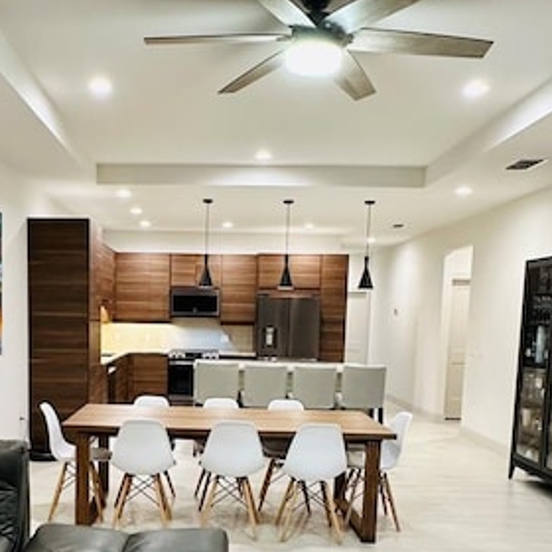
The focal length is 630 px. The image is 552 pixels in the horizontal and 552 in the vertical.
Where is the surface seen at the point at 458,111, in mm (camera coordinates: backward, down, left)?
(-5015, -1109, -1243)

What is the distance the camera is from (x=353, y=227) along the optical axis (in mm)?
9423

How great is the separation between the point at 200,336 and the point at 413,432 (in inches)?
140

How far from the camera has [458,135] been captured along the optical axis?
18.5 feet

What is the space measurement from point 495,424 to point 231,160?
13.0 ft

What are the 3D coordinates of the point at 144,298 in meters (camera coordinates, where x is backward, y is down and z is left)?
(-9.57, 0.37, 2.05)

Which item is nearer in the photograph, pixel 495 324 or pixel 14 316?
pixel 14 316

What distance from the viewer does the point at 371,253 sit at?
38.4ft

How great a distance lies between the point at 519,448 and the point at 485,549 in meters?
2.15

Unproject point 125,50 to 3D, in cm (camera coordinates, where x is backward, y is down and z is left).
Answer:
(-374, -125, 88)

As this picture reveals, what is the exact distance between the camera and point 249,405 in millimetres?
6126

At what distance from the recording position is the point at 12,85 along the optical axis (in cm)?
359

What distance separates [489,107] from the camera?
4.97 meters

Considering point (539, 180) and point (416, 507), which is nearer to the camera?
point (416, 507)

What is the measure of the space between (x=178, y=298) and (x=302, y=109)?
5263mm

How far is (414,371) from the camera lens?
10013 mm

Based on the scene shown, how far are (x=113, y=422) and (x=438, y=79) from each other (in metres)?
2.98

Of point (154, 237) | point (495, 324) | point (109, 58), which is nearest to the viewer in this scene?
point (109, 58)

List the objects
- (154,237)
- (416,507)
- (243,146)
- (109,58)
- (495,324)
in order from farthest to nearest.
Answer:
(154,237) > (495,324) > (243,146) > (416,507) > (109,58)

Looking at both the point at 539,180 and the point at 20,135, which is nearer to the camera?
the point at 20,135

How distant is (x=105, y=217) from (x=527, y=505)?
20.3ft

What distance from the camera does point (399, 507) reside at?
4871 millimetres

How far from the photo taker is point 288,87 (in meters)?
4.36
